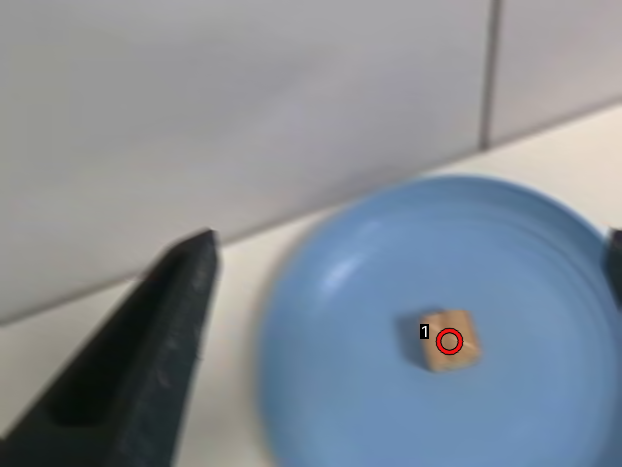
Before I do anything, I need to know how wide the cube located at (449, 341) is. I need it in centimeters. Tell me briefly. Measured across, the cube located at (449, 341) comes to 2.9 centimetres.
